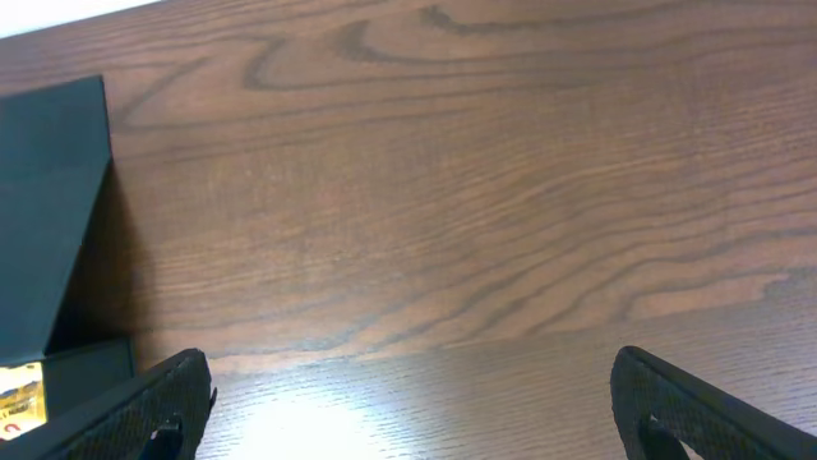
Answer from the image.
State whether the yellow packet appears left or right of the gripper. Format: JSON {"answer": "left"}
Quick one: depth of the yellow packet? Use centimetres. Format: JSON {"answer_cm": 28.6}
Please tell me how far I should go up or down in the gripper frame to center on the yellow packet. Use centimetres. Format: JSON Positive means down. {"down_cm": 16.7}
